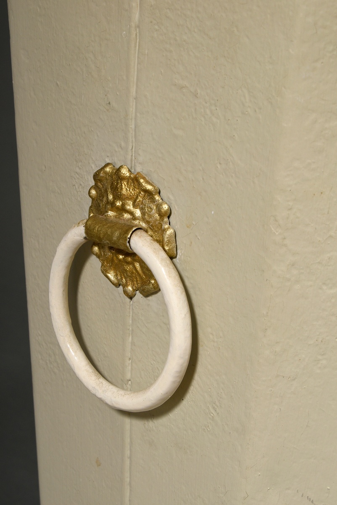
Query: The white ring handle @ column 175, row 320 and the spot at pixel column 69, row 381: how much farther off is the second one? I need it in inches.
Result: 3.6 in, approximately.
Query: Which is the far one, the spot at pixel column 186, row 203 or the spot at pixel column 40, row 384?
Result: The spot at pixel column 40, row 384.
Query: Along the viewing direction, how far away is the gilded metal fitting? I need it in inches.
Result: Approximately 13.0 in.
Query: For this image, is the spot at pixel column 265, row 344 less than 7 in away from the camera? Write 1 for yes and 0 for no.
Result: 0
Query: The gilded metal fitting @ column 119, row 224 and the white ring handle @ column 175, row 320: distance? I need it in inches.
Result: I'd say 1.8 in.
